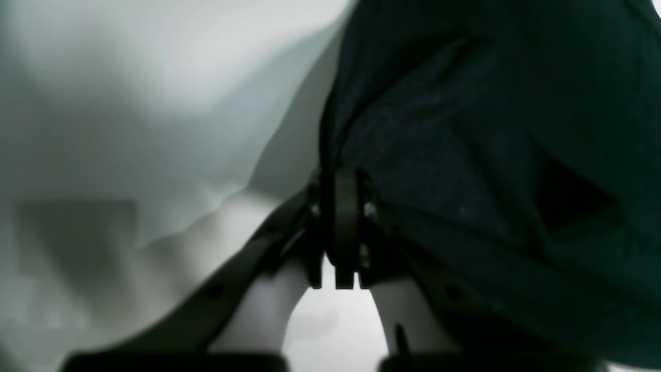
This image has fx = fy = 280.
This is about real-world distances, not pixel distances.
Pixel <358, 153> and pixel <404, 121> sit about 32 mm from each other.
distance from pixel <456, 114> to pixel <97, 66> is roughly 197 mm
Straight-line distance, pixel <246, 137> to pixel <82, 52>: 94 mm.
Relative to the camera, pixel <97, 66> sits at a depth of 148 mm.
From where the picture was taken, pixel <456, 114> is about 159 mm away.
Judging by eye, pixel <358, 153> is 150 mm from the camera.
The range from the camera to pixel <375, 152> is 151 mm.
